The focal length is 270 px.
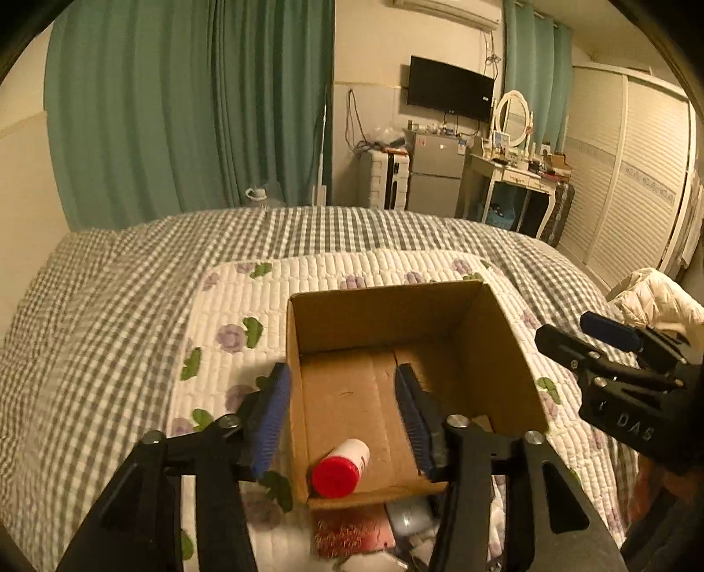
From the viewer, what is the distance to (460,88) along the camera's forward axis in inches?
58.15

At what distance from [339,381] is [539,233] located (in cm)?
249.6

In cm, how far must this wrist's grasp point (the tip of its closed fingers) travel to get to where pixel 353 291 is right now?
13.6

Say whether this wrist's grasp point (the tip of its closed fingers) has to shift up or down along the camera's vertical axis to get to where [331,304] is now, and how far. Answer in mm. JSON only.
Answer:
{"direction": "up", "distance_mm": 32}

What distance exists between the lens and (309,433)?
266mm

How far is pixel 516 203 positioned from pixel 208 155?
8.828ft

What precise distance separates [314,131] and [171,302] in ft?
6.615

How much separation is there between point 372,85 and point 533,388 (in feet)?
7.189

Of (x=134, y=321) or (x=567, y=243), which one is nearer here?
(x=134, y=321)

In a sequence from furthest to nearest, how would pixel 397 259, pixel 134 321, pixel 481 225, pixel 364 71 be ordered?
1. pixel 364 71
2. pixel 481 225
3. pixel 397 259
4. pixel 134 321

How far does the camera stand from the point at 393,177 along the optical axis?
165.5 cm

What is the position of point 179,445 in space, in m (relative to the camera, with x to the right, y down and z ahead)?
(-0.051, 0.046, 0.065)

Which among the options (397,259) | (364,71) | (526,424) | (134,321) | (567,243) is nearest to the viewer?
(526,424)

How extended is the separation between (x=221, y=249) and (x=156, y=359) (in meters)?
0.256

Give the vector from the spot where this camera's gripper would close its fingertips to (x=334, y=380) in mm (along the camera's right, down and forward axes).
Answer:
(-8, 59, 179)

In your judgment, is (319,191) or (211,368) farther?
(319,191)

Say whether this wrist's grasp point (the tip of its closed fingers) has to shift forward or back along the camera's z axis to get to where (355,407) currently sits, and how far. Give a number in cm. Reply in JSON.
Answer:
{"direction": "forward", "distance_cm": 16.0}

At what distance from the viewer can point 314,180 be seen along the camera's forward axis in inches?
81.13

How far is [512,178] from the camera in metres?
1.585

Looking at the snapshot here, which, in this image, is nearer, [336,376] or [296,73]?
[336,376]

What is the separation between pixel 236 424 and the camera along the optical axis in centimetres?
7.6

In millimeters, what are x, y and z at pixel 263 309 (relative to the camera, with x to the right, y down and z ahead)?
(-112, 12, 377)

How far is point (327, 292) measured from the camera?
0.255m

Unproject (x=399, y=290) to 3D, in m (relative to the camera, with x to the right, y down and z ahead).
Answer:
(0.058, -0.011, 0.268)

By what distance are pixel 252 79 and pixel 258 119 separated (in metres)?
0.361

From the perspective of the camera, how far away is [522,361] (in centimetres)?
21.7

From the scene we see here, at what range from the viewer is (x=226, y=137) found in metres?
1.731
